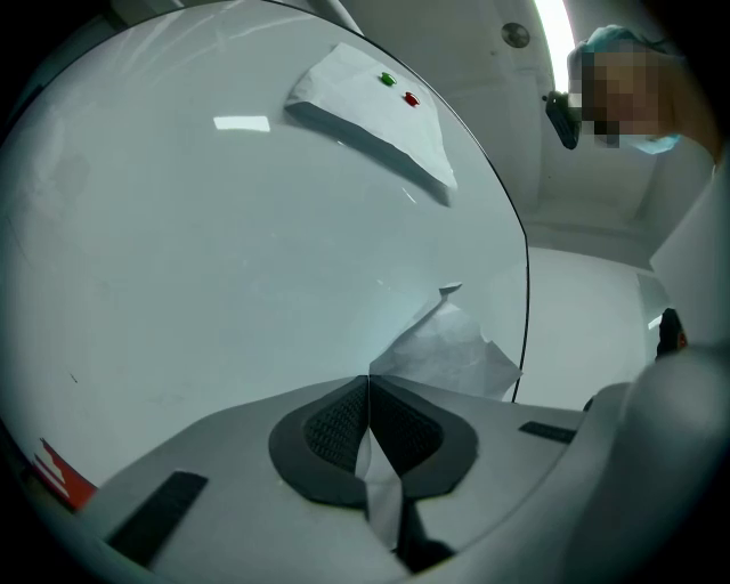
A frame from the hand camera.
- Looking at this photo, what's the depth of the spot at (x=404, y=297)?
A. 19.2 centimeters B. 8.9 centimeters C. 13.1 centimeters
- C
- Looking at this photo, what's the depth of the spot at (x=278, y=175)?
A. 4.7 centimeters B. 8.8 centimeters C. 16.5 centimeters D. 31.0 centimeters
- B
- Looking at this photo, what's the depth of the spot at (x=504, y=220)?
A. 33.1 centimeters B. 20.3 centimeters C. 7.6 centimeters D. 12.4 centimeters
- A
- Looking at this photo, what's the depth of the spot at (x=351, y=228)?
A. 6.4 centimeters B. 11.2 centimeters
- B
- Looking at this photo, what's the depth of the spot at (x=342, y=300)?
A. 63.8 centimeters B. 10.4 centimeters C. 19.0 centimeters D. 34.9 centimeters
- B
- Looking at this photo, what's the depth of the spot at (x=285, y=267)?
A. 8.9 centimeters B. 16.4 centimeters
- A
